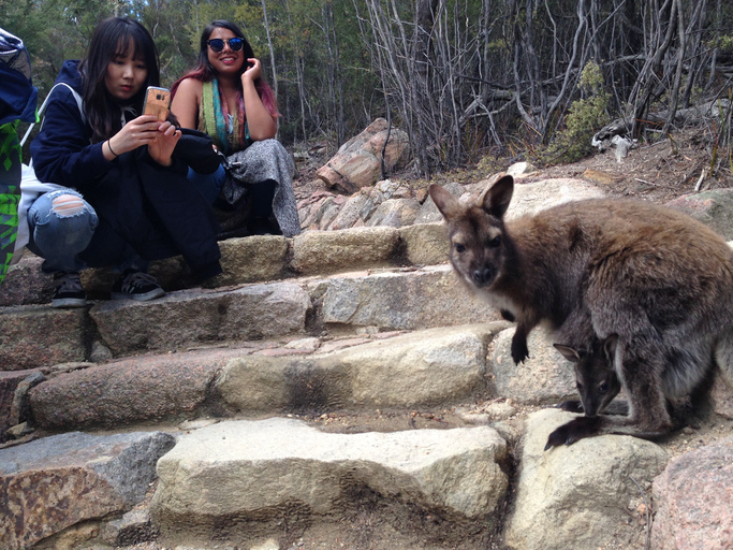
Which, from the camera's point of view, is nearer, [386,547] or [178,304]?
[386,547]

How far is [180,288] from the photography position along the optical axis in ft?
14.6

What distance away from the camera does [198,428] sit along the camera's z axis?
3153mm

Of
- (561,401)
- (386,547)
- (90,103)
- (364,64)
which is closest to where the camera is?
(386,547)

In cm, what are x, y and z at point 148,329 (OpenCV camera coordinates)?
(-137, 34, 390)

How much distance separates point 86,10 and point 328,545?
13.5 metres

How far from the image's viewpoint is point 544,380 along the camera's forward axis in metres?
3.05

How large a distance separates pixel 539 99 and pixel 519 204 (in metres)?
3.32

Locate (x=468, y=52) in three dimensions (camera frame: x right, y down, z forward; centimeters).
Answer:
(130, -284, 787)

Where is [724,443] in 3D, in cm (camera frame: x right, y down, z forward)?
(134, 63, 231)

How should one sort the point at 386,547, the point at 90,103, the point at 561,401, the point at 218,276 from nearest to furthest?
1. the point at 386,547
2. the point at 561,401
3. the point at 90,103
4. the point at 218,276

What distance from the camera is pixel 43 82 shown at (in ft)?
41.2

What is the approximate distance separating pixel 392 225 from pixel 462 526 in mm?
4334

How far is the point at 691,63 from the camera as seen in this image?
5.58m

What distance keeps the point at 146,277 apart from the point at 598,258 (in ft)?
9.17

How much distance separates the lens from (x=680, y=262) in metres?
2.45

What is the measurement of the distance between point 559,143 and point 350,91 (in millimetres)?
6179

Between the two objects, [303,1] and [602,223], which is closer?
[602,223]

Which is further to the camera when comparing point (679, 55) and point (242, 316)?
point (679, 55)

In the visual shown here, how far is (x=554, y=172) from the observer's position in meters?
5.65

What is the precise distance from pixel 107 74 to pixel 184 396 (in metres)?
2.04

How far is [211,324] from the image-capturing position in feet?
13.0

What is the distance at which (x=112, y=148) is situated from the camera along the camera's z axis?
3.48 meters
